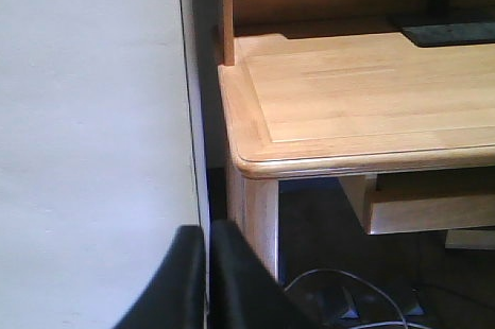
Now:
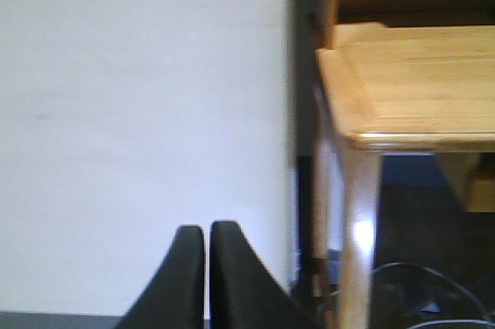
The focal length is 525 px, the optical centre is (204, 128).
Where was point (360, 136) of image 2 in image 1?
[255, 165]
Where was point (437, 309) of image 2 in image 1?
[355, 314]
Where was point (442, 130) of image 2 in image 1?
[338, 152]
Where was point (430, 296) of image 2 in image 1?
[349, 302]
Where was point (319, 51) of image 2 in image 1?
[220, 67]
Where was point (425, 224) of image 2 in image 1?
[342, 226]
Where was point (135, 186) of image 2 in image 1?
[31, 219]
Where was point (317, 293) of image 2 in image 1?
hidden
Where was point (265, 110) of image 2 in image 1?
[167, 131]
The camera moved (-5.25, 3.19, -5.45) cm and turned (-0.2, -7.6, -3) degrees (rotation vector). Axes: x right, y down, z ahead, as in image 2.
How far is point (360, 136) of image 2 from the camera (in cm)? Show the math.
In image 1: (255, 165)
Lens distortion: small
Corrected for the turn = (255, 165) rotated by (0.2, 7.6, 3) degrees = (325, 168)
Parallax in x = 325 - 360 = -35 px
Pixels from centre = 325 - 204 = 121 px
Depth = (focal length * move right - pixels from centre * move ahead) / parallax = (525 * (-5.25) - 121 * (-5.45)) / (-35) = (-2756.25 - (-659.45)) / (-35) = -2096.8 / (-35) = 59.9 cm
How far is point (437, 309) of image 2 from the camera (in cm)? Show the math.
In image 1: (355, 314)
Lens distortion: small
Corrected for the turn = (355, 314) rotated by (0.2, 7.6, 3) degrees = (423, 331)
Parallax in y = 331 - 309 = 22 px
Pixels from centre = 331 - 128 = 203 px
Depth = (focal length * move down - pixels from centre * move ahead) / parallax = (525 * 3.19 - 203 * (-5.45)) / 22 = (1674.75 - (-1106.35)) / 22 = 2781.1 / 22 = 126.4 cm
